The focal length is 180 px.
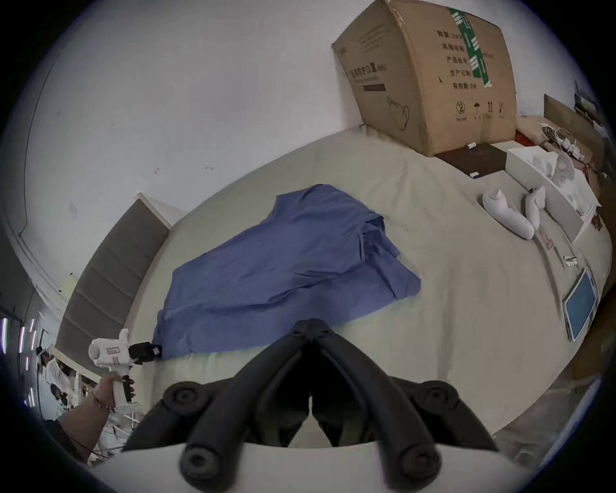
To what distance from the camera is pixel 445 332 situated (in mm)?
172

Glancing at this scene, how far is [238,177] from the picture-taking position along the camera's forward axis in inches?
39.39

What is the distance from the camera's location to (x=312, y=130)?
2.825 ft

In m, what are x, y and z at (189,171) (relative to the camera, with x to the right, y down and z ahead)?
(-0.735, -0.468, 0.915)

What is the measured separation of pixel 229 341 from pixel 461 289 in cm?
38.0

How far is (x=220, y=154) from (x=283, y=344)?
43.60 inches

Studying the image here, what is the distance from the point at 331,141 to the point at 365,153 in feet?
1.057

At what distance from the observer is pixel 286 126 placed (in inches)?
32.83

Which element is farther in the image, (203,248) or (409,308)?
(203,248)

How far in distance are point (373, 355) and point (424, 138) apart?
0.553 meters

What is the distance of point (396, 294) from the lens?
0.754ft

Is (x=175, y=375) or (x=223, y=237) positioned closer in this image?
(x=175, y=375)

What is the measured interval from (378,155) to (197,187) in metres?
1.061

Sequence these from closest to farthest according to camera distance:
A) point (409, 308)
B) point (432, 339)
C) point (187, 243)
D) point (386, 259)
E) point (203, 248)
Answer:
point (432, 339) → point (409, 308) → point (386, 259) → point (203, 248) → point (187, 243)

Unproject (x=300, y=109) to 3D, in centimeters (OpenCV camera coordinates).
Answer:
(-4.1, -71.5, 77.9)

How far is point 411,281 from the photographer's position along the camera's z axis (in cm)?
23.1

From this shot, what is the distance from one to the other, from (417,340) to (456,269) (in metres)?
0.123

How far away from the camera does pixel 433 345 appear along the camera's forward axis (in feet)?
0.557

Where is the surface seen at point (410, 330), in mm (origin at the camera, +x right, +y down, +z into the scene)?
(132, 108, 196)

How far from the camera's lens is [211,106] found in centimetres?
68.3

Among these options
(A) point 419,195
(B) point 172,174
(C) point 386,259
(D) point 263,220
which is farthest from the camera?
(B) point 172,174

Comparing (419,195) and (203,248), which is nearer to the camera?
(419,195)

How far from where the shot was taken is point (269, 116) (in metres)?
0.785
